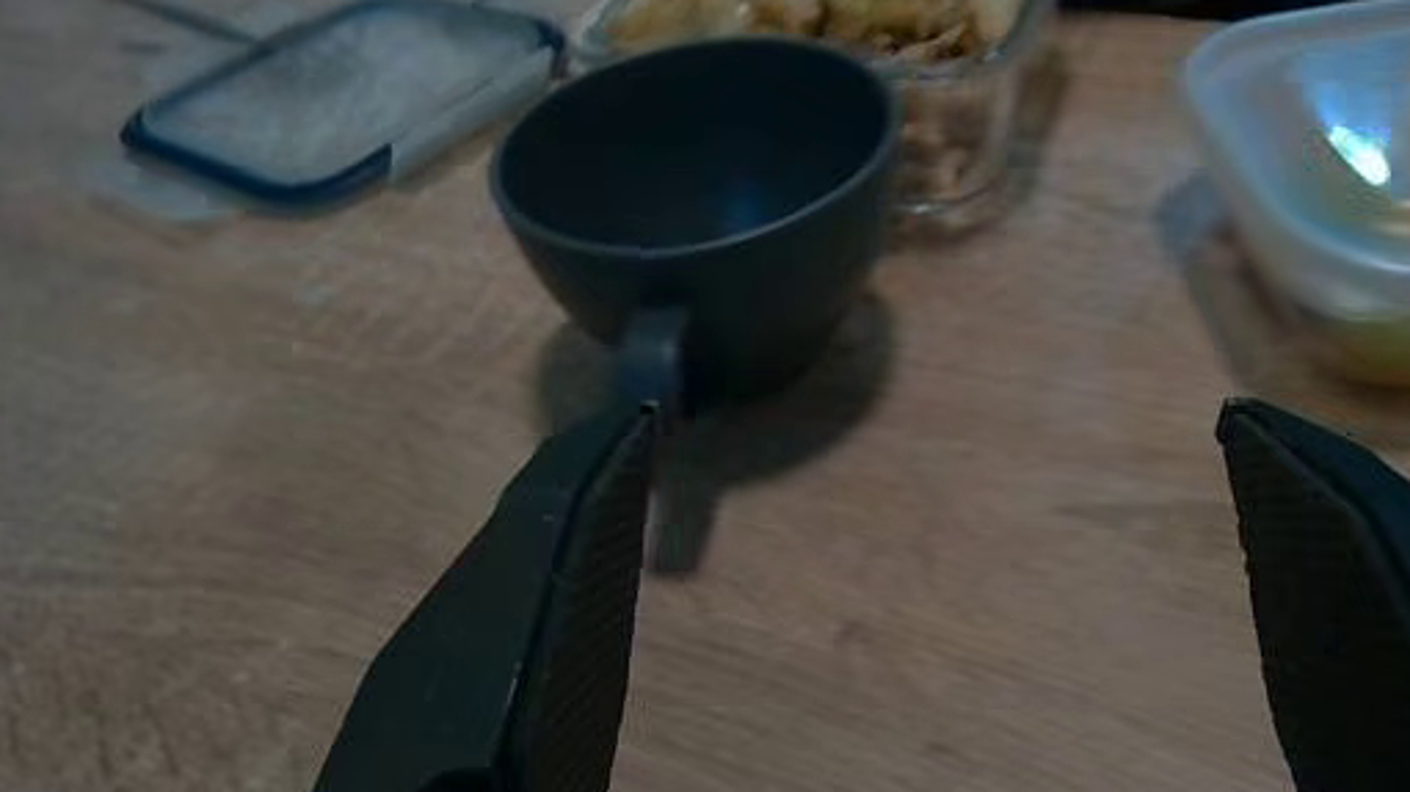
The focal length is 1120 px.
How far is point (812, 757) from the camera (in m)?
0.20
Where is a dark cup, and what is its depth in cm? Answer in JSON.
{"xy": [702, 263], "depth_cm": 23.1}
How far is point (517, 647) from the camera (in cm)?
7.0
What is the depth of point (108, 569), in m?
0.26
